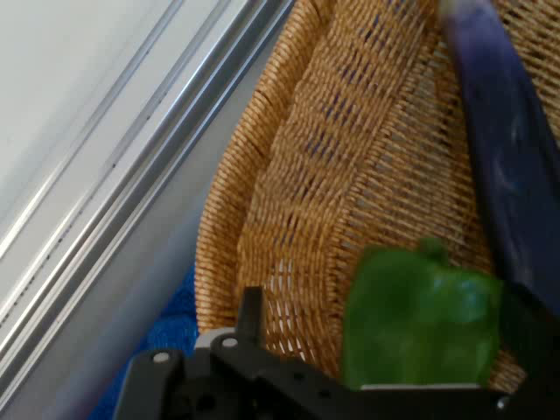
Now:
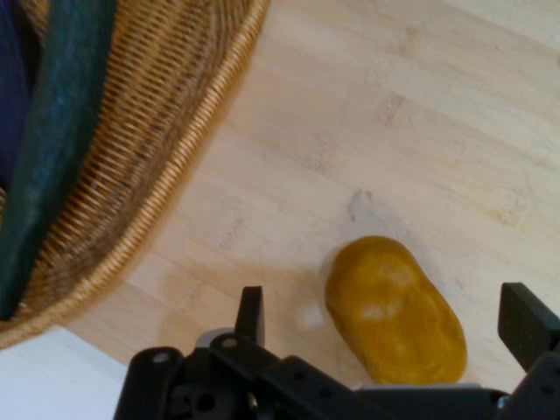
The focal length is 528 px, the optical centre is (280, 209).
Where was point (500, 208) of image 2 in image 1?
out of view
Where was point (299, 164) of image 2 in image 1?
out of view
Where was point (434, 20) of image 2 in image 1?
out of view
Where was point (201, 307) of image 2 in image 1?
out of view
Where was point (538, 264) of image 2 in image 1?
out of view
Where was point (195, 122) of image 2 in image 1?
out of view
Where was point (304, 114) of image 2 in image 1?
out of view
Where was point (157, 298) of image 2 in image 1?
out of view
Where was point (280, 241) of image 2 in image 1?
out of view
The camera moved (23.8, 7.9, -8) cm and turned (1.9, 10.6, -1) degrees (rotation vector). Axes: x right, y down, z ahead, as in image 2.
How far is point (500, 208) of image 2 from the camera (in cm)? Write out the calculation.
In image 1: out of view, so can't triangulate
Estimated depth ≈ 33.4 cm
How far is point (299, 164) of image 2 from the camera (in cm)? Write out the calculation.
In image 1: out of view, so can't triangulate
Estimated depth ≈ 35.4 cm
